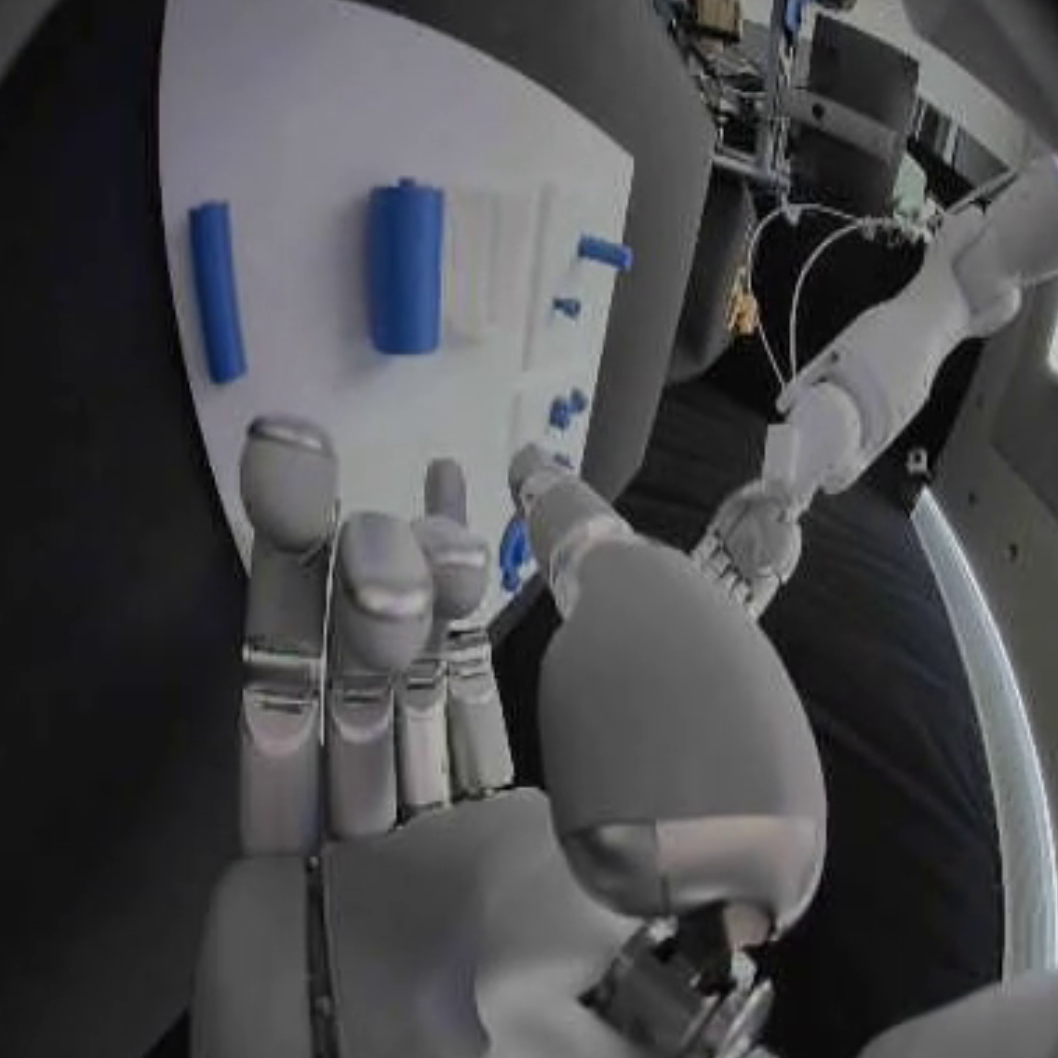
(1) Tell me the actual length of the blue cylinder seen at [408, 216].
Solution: 2.4 inches
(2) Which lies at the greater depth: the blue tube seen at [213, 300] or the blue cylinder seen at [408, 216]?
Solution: The blue cylinder
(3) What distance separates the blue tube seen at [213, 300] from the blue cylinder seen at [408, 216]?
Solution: 3.1 inches
